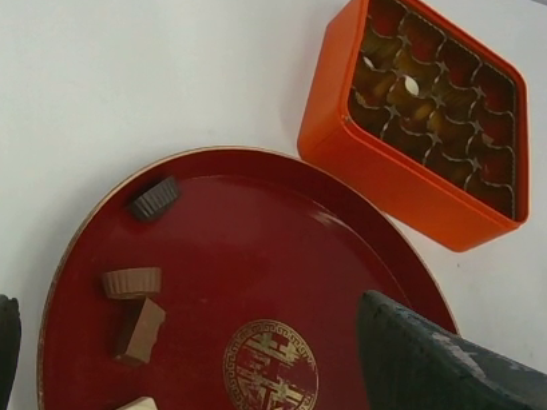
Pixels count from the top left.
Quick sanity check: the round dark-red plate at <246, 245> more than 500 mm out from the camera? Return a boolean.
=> False
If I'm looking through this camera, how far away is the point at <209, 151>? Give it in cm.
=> 38.5 cm
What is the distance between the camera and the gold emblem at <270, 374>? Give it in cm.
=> 36.4 cm
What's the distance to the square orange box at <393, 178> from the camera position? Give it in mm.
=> 454 mm
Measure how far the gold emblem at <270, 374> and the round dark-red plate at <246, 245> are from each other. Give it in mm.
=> 88 mm
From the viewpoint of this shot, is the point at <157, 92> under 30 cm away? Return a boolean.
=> False
